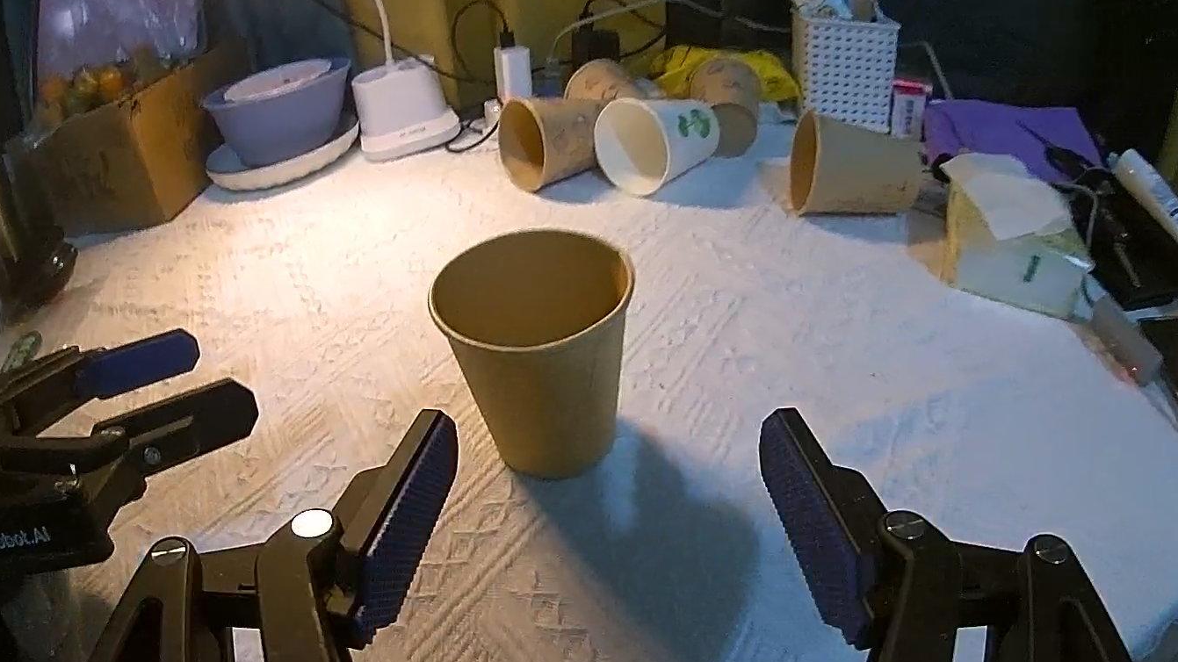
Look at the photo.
Q1. The direction from the white basket located at column 845, row 59 to the brown paper cup in the image: down or up?
A: up
B: down
A1. B

Q2. Getting the brown paper cup to the tissue pack means moving it which way on screen, right or left?
A: left
B: right
A2. B

Q3. The white basket located at column 845, row 59 is the target. Does the brown paper cup need to go farther from the camera or closer to it to reach it? Choose one.
A: closer
B: farther
A3. B

